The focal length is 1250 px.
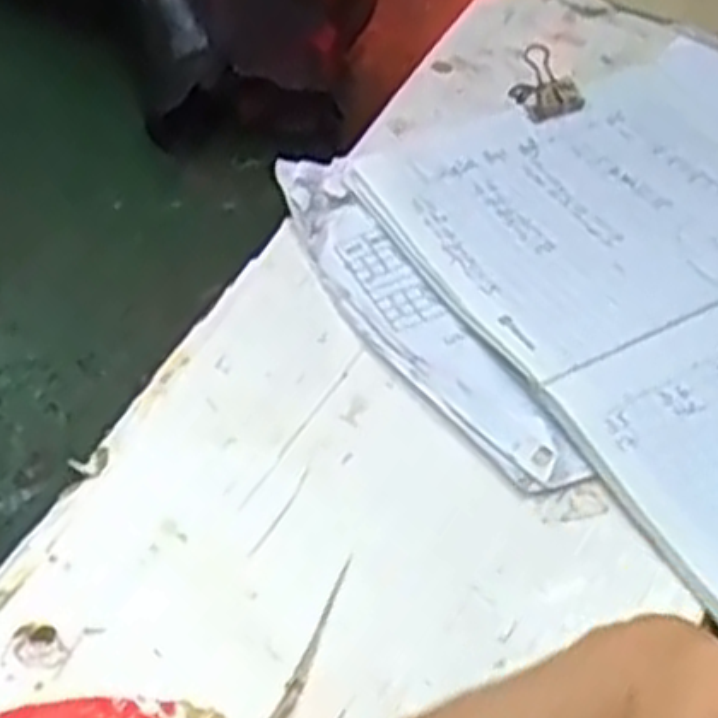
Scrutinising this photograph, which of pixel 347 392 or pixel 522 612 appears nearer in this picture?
pixel 522 612

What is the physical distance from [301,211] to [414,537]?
18.1cm

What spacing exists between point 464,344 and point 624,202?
12.7 cm

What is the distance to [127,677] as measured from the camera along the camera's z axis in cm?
44.8

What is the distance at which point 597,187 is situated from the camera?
2.026 ft

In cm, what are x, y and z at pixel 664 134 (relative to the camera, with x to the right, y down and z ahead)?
(16.3, -11.9, 65.3)

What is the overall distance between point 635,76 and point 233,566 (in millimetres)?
372

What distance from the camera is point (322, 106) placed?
640 millimetres

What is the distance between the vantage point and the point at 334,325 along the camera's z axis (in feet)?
1.831

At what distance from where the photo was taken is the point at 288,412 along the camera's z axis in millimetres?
523

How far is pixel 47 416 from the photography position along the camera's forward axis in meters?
0.559

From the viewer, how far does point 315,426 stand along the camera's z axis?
1.712ft

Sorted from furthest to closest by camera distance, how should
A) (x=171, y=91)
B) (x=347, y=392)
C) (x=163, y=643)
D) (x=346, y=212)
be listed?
(x=171, y=91)
(x=346, y=212)
(x=347, y=392)
(x=163, y=643)

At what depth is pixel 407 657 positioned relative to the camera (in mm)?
458

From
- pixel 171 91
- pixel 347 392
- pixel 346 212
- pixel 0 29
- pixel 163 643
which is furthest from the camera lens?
pixel 0 29

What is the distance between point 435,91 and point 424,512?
27.2cm

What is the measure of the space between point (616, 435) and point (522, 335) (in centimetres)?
6.0

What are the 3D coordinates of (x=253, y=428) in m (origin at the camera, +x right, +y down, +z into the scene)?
(-0.043, 0.028, 0.517)

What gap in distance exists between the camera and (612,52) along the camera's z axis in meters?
0.720

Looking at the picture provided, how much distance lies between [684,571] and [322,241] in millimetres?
222

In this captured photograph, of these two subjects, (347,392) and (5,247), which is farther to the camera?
(5,247)

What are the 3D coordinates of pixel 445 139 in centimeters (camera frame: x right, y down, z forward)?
(4.4, -11.3, 63.5)

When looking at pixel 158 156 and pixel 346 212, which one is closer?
pixel 346 212
